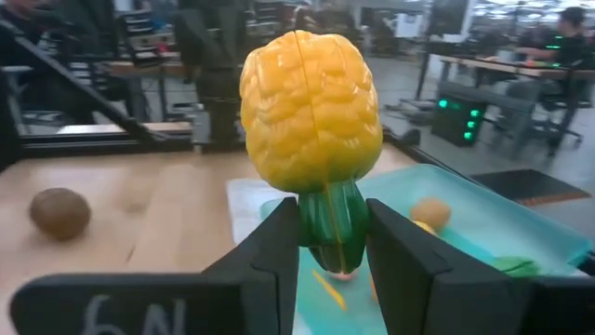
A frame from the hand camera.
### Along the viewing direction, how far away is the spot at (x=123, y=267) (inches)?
11.9

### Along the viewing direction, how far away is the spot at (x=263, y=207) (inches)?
11.3

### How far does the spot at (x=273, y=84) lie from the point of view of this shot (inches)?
3.6

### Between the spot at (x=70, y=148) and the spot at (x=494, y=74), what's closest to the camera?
spot at (x=70, y=148)

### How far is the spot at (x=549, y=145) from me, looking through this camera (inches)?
123.7

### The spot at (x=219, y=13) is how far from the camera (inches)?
13.0

